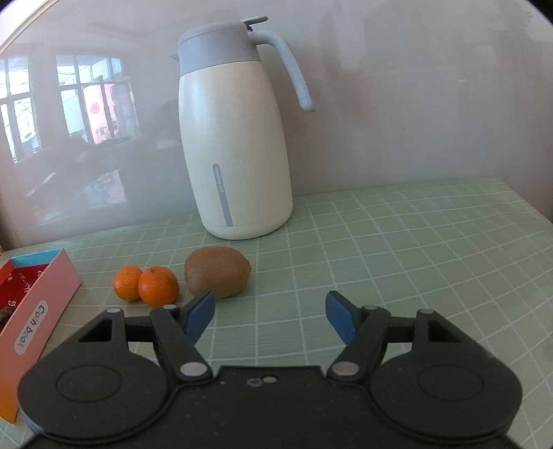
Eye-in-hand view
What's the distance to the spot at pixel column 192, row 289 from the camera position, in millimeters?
Somewhere near 220 millimeters.
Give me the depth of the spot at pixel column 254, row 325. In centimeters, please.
I'd estimate 21 centimeters.
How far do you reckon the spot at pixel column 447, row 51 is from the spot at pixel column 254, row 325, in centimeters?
It's about 52 centimeters.
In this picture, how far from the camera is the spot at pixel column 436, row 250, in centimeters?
Maybe 25 centimeters.
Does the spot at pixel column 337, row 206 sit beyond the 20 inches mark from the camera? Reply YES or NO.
NO
